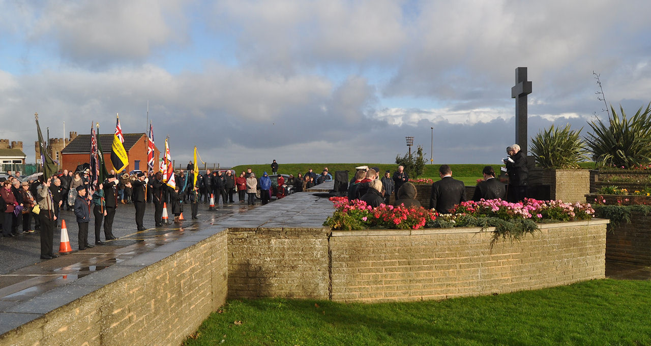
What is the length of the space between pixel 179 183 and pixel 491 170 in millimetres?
18527

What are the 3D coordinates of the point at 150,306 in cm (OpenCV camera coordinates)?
(-181, 138, 475)

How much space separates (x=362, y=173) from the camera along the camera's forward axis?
9375 mm

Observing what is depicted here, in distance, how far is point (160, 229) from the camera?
33.3 feet

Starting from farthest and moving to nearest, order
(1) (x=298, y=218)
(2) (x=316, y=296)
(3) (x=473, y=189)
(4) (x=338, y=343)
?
(3) (x=473, y=189) → (1) (x=298, y=218) → (2) (x=316, y=296) → (4) (x=338, y=343)

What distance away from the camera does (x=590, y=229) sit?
8.90 meters

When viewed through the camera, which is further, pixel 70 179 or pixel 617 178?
pixel 70 179

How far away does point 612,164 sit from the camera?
17.5 metres

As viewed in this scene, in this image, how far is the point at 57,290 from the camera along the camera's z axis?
3.99 meters

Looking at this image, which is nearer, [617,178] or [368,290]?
[368,290]

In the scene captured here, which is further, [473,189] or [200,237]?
[473,189]

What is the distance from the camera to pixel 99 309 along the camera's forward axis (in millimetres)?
3930

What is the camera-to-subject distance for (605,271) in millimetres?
9953

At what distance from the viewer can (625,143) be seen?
1719 centimetres

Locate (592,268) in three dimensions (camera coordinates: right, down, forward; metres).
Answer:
(5.21, 1.86, 8.98)

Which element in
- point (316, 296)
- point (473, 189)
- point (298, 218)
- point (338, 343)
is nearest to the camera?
point (338, 343)

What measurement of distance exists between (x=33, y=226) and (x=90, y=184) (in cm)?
644

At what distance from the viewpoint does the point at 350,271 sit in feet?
23.5

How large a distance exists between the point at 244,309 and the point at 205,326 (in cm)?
74

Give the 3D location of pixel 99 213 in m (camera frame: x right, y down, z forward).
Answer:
(-5.15, 0.93, 10.47)

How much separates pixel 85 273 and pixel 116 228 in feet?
29.6

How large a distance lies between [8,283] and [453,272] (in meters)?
6.43

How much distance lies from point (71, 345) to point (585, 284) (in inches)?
335
